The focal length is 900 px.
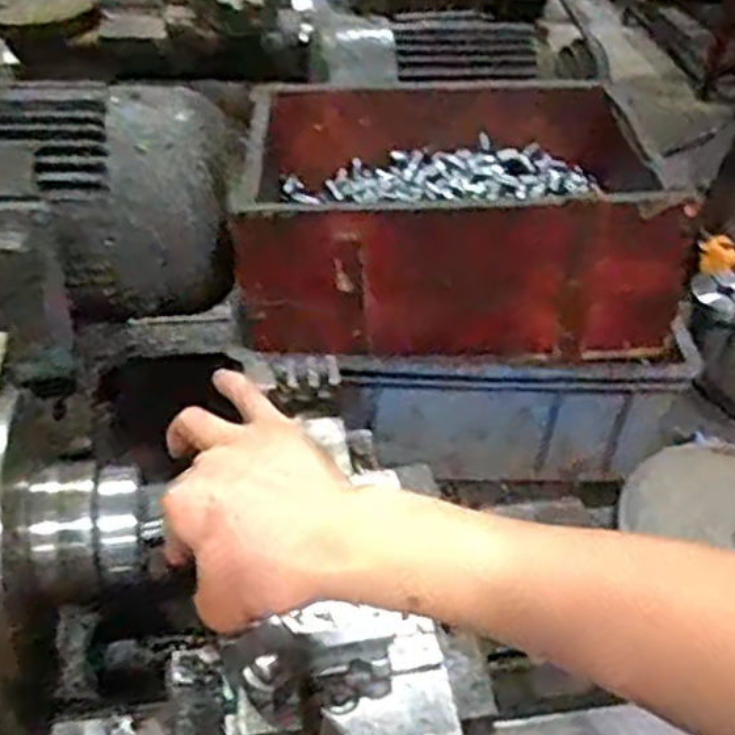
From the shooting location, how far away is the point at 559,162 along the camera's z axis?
85.5cm

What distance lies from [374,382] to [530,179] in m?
0.247

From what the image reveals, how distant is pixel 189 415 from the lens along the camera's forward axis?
1.458ft

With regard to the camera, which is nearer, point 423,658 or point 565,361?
point 423,658

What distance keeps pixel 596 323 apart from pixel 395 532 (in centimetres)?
42.5

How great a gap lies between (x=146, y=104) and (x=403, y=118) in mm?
251

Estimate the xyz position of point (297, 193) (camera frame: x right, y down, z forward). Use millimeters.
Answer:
(-66, -165, 860)

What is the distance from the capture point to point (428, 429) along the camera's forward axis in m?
0.768

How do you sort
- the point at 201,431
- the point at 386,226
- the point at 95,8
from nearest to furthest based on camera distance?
the point at 201,431, the point at 386,226, the point at 95,8

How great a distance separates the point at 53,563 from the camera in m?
0.461

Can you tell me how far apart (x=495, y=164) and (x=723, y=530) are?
0.395 meters

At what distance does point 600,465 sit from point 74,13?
3.318 ft

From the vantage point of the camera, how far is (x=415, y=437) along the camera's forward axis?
2.526ft

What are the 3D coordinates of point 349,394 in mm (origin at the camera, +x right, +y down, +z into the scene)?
(-14, 23, 751)

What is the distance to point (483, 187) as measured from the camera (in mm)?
805

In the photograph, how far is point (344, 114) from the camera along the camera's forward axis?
86.6 cm

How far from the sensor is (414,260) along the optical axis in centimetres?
68.6

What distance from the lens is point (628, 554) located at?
33.4 centimetres

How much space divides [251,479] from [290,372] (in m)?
0.259

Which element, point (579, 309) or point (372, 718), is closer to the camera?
point (372, 718)

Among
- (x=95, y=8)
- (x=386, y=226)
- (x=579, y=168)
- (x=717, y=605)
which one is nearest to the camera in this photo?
(x=717, y=605)

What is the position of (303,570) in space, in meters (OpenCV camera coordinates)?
(-0.026, 0.084, 0.372)

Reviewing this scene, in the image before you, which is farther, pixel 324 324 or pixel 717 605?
pixel 324 324
